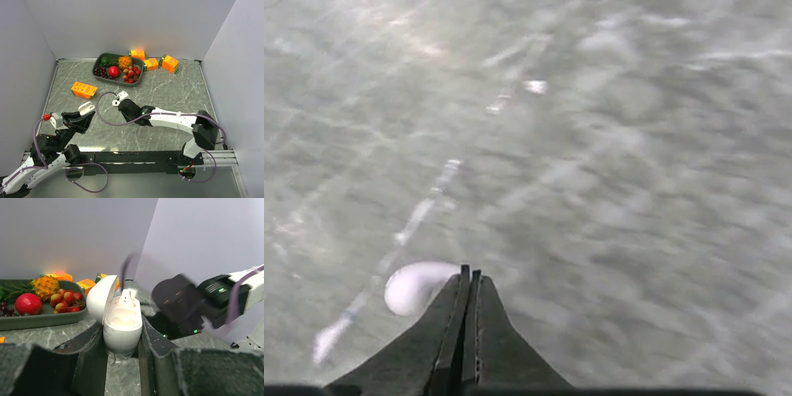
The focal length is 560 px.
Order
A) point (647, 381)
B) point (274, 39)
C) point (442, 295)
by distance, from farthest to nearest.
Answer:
point (647, 381) > point (274, 39) > point (442, 295)

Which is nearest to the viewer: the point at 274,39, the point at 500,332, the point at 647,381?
the point at 500,332

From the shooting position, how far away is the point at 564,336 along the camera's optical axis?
9.72 inches

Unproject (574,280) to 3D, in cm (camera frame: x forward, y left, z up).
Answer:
(24.6, -2.0, -3.6)

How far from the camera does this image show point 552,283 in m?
0.245

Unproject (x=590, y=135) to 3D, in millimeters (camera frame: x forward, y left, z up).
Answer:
(243, -26, 27)

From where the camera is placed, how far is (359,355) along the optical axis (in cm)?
23.6

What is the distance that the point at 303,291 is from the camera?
0.232 meters

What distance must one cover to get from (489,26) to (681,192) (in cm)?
10.8

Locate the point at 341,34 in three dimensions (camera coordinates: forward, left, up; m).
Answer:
(0.227, 0.076, 0.066)

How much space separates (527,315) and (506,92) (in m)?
0.096

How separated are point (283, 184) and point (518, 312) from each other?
11.4 cm

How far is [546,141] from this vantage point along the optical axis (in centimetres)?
24.0

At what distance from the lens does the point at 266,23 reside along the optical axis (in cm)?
22.3

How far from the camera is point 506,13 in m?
0.235

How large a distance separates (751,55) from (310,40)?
0.610ft

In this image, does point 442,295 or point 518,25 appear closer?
point 442,295

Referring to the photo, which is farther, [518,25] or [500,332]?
[518,25]

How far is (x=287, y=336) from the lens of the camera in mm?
232

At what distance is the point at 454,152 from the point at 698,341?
13.7cm

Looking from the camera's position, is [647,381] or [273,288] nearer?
[273,288]

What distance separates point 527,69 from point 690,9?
74 mm

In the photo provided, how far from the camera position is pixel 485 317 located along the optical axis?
111mm
